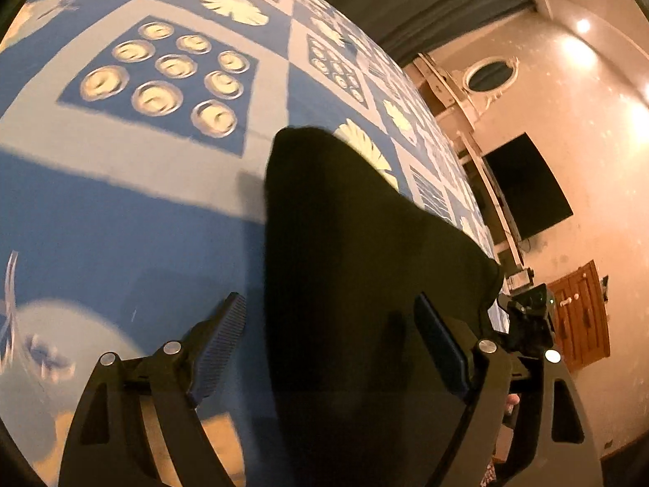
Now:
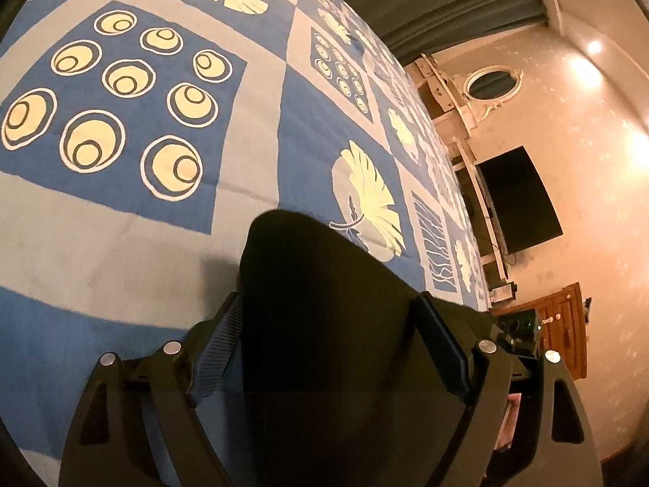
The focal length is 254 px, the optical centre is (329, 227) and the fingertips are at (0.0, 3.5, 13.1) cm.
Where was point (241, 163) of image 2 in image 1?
[262, 120]
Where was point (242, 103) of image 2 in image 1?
[258, 86]
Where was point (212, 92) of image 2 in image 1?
[236, 78]
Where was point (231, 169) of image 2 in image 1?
[255, 123]
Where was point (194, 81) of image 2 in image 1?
[222, 71]
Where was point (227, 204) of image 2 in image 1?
[253, 143]
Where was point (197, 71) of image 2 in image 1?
[223, 65]
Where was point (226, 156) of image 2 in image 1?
[251, 116]
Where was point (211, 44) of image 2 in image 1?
[229, 47]
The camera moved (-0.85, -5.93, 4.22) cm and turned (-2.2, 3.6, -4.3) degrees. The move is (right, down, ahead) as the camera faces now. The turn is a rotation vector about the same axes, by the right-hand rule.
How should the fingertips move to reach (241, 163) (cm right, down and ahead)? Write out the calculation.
Match in image 1: (262, 120)
Lens distortion: too large to triangulate
Estimated depth ~ 14.7 cm
Right of the camera ~ -5.4 cm
Down from the camera ~ -4.0 cm
From the fingertips = (right, down, depth) - fingertips = (-5.4, -4.0, 14.7) - (0.0, 3.5, 13.1) = (-5.4, -7.5, 1.6) cm
Between the fingers? no
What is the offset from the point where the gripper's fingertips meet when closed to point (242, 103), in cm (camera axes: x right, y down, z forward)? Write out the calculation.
Match in image 1: (258, 86)
Lens distortion: too large to triangulate
Estimated depth ~ 16.3 cm
Right of the camera ~ -6.4 cm
Down from the camera ~ -9.1 cm
From the fingertips = (right, down, depth) - fingertips = (-6.4, -9.1, 16.3) - (0.0, 3.5, 13.1) = (-6.4, -12.6, 3.2) cm
Between the fingers? no
